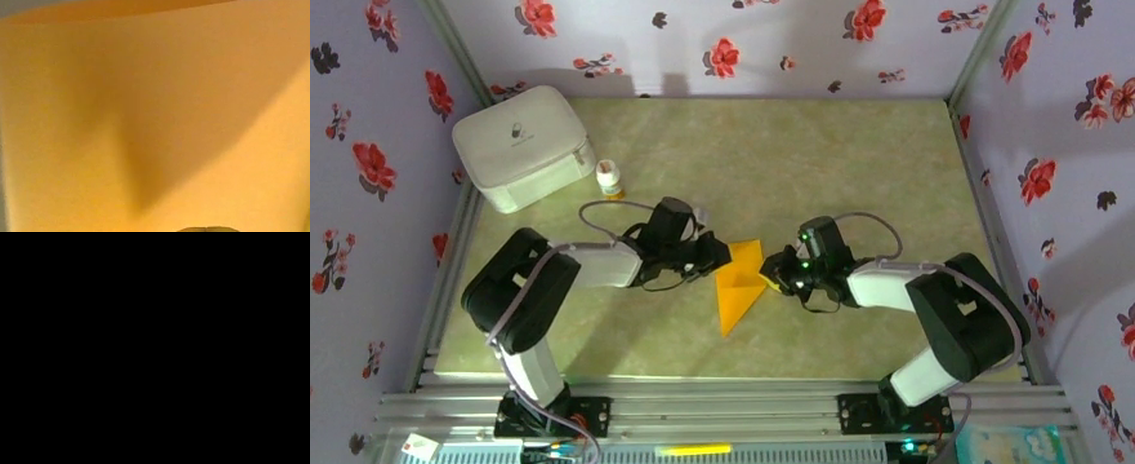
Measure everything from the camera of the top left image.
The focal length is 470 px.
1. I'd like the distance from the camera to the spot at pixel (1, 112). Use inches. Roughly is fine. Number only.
3
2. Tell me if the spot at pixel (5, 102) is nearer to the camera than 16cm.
Yep
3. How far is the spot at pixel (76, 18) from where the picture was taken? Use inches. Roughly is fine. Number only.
4
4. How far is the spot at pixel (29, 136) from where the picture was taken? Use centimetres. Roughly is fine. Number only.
9
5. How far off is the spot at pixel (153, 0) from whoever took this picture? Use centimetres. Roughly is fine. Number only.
11
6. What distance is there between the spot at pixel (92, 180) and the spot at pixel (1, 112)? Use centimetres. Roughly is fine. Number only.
2
